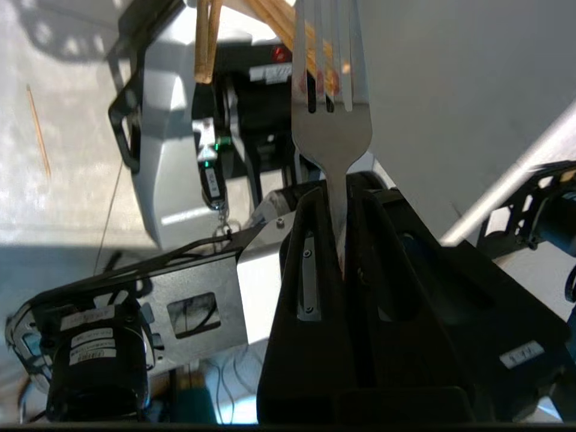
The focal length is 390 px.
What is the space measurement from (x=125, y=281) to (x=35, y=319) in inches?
3.62

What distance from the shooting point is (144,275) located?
413mm

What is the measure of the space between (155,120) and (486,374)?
636 mm

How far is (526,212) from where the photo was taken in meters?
0.56

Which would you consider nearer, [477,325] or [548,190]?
[477,325]

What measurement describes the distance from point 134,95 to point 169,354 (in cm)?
43.8

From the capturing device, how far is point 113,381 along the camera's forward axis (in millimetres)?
355

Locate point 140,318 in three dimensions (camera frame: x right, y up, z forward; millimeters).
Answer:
(-158, -110, 423)

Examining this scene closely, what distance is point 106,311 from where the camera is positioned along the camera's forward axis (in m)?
0.41

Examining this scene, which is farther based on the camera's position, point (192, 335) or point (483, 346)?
point (192, 335)

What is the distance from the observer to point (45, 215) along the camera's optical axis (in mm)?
1061

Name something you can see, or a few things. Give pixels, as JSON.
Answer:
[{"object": "slim silver metal fork", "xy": [331, 128]}]

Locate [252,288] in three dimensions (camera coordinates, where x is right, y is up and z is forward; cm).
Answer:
(-4.1, -8.4, 45.4)

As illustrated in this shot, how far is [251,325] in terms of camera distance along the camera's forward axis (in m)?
0.48

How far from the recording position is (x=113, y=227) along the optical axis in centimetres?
116.0

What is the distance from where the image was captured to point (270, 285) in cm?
45.9

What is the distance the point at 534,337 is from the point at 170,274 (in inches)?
13.81

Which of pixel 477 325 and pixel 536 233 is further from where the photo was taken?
pixel 536 233
